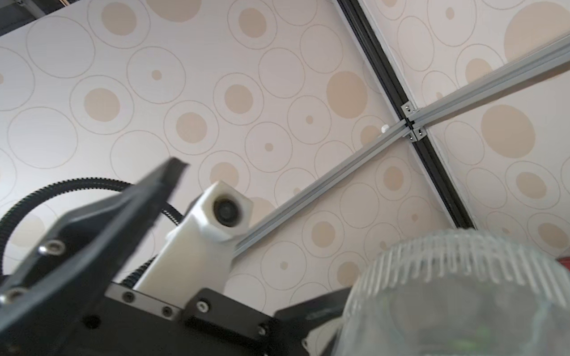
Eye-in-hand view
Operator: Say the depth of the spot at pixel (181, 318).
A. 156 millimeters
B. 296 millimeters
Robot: A
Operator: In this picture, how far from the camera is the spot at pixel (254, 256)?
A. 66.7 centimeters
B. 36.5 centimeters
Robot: A
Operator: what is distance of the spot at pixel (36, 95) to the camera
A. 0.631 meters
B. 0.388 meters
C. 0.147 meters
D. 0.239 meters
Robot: A
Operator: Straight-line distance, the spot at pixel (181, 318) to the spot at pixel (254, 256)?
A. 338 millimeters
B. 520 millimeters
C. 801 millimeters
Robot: B
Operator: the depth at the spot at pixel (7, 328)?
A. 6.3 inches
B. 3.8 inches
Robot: B
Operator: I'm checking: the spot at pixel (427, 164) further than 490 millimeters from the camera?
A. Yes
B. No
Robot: A
